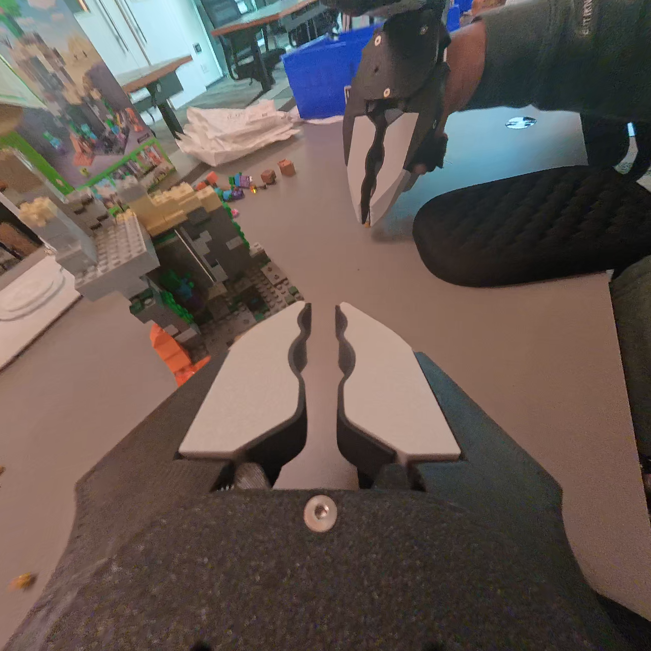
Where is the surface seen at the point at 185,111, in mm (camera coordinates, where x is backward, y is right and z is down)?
(-4192, -2147, -3292)

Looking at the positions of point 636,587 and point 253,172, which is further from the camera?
point 253,172

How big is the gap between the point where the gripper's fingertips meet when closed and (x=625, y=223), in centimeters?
24.3

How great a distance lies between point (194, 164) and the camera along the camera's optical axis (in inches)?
22.11

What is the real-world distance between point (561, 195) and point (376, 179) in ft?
0.53

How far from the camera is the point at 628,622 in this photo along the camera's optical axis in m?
0.10

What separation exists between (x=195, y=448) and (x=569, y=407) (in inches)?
7.71

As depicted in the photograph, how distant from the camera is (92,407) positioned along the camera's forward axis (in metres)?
0.23

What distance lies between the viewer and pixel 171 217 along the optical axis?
0.731 ft

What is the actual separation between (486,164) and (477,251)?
185 mm

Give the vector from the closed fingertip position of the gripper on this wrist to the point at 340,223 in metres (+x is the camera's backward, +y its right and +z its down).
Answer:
(-0.176, 0.019, -0.110)

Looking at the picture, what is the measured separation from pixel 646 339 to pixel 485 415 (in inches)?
6.70

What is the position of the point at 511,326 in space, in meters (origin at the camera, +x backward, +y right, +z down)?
(-0.196, 0.133, 0.000)

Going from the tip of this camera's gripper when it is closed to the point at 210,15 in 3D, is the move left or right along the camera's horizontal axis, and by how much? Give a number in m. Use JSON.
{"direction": "left", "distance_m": 1.120}

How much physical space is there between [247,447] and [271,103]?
69.8cm

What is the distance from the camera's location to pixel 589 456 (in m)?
0.14

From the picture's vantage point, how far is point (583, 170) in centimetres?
25.1

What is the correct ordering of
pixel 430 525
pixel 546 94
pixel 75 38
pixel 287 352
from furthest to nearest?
pixel 75 38 → pixel 546 94 → pixel 287 352 → pixel 430 525

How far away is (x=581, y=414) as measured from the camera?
0.15 meters

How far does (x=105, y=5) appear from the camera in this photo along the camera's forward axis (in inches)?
138.96

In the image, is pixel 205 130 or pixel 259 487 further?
pixel 205 130

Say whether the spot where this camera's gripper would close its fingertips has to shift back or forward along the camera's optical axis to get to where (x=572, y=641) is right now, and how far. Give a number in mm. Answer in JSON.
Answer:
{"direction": "back", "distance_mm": 107}

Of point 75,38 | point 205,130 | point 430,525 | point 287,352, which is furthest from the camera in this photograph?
point 205,130

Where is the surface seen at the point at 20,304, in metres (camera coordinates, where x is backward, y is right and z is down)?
(-0.344, -0.383, -0.027)

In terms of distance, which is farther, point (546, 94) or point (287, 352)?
point (546, 94)

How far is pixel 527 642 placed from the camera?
0.04 metres

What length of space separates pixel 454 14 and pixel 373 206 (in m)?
0.54
